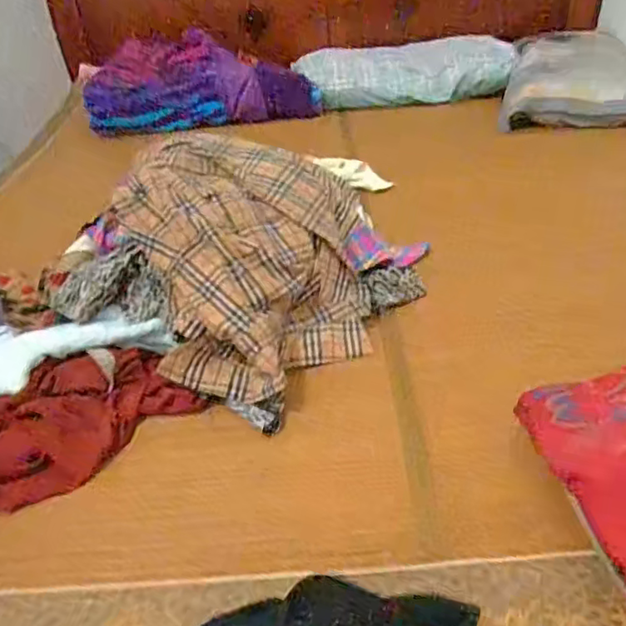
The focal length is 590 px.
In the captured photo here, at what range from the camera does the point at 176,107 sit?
1.76 metres

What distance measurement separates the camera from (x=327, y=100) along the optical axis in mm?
1777

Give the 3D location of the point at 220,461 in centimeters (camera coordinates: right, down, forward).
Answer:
(-10.5, 16.9, 67.5)

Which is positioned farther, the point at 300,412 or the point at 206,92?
the point at 206,92

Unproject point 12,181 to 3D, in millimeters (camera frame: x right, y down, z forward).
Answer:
(-814, -358, 1612)

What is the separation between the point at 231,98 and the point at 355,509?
4.505ft

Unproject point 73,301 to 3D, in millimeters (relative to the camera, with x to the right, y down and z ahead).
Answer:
(-325, -15, 807)

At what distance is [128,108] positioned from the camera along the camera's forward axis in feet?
5.61

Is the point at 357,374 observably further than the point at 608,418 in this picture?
Yes

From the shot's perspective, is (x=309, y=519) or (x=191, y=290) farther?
(x=191, y=290)

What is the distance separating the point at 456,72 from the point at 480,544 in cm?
157.0

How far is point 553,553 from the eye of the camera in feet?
1.83

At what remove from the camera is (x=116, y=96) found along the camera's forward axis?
5.595 feet

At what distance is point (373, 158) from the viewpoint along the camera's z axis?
162.3 cm

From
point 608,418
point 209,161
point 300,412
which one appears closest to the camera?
point 608,418

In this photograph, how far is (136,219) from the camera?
2.598 ft

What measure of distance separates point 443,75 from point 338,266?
121.6cm

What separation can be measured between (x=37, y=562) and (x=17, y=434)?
0.493 feet

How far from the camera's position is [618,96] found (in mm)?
1482

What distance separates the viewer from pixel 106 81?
169.8cm

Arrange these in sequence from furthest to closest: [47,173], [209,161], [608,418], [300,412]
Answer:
[47,173] → [209,161] → [300,412] → [608,418]

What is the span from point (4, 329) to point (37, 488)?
11.17 inches

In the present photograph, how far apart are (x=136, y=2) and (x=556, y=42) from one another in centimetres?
121.1
